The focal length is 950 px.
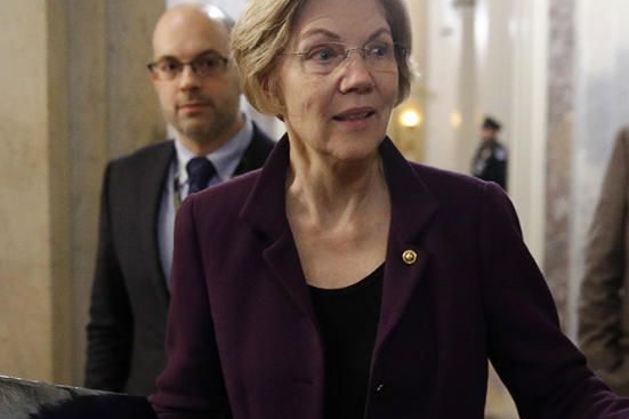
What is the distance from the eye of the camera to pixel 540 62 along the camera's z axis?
5.86m

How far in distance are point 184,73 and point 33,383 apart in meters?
1.38

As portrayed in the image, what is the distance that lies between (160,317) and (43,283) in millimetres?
372

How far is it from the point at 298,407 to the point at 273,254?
0.25 meters

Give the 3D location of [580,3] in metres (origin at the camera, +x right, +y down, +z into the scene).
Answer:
(1.62, -1.25, 5.75)

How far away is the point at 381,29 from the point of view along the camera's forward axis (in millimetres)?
1580

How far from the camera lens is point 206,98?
247 centimetres

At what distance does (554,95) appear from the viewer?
19.4ft

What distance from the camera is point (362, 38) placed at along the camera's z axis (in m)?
1.56

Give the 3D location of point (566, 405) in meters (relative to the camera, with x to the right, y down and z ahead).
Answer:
(0.42, 0.33, 1.54)

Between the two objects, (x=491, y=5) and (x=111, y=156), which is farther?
(x=491, y=5)

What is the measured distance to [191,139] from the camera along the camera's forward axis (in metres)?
2.51

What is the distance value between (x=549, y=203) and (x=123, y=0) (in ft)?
11.5

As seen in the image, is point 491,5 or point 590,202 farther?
point 491,5

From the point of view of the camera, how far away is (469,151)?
50.8 feet

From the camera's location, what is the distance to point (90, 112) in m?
2.95

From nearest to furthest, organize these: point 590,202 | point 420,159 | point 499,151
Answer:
1. point 590,202
2. point 499,151
3. point 420,159

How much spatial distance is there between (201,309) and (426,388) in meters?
0.41

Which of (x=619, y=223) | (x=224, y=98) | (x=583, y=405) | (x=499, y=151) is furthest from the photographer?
(x=499, y=151)

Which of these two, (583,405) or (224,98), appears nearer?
(583,405)

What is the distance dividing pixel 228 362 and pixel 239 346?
0.03 m

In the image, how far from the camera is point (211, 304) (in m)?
1.60

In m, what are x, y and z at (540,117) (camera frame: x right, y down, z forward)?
(1.41, -0.58, 5.88)
